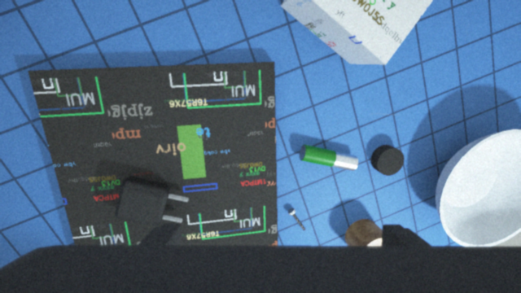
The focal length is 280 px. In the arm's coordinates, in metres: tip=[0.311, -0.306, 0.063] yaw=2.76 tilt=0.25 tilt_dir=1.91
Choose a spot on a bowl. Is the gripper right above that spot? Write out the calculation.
Bowl: pixel (482, 190)
Going straight down, the gripper lands at: (250, 160)
Error right in the image ≈ 0.241 m
Error up in the image ≈ -0.049 m
Image right, in the arm's axes = (cos(yaw), sin(yaw)) = (cos(2.76), sin(2.76)) = (-0.928, 0.372)
Image up, in the arm's axes = (-sin(yaw), cos(yaw)) = (-0.372, -0.928)
Move = error right × image right + error up × image up = 0.241 × (-0.928, 0.372) + (-0.049) × (-0.372, -0.928) = (-0.205, 0.135) m
Target = tip + move = (0.311, -0.306) + (-0.205, 0.135) = (0.106, -0.171) m
Distance to move = √((-0.205)² + 0.135²) = 0.245 m
Lined up (within 0.02 m)? 0.245 ≥ 0.02, so no
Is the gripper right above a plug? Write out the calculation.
Plug: pixel (145, 202)
Going straight down, the gripper lands at: (250, 160)
Error right in the image ≈ -0.082 m
Error up in the image ≈ -0.022 m
Image right, in the arm's axes = (cos(yaw), sin(yaw)) = (cos(2.76), sin(2.76)) = (-0.928, 0.372)
Image up, in the arm's axes = (-sin(yaw), cos(yaw)) = (-0.372, -0.928)
Move = error right × image right + error up × image up = -0.082 × (-0.928, 0.372) + (-0.022) × (-0.372, -0.928) = (0.084, -0.010) m
Target = tip + move = (0.311, -0.306) + (0.084, -0.010) = (0.395, -0.316) m
Distance to move = √(0.084² + (-0.010)²) = 0.085 m
Lined up (within 0.02 m)? 0.085 ≥ 0.02, so no
